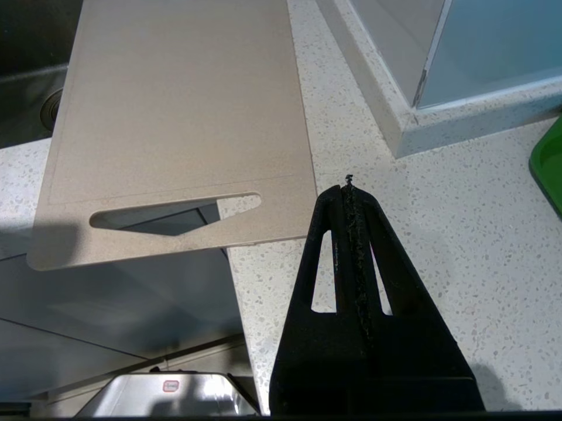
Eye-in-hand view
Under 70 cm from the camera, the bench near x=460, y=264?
yes

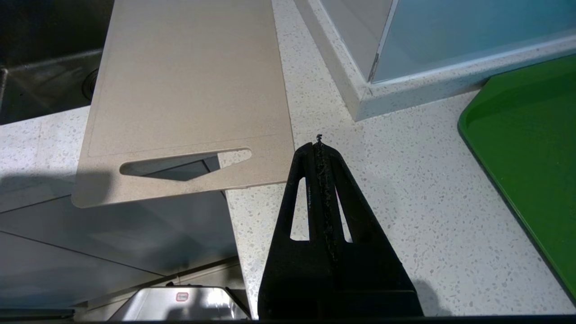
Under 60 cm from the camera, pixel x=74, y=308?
no

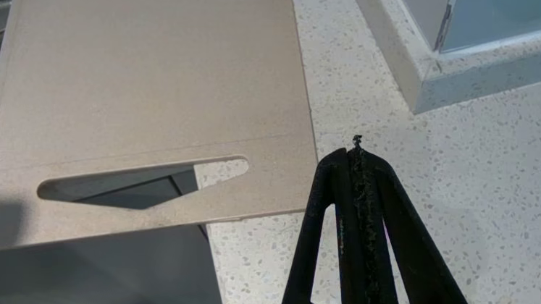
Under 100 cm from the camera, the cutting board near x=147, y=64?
yes

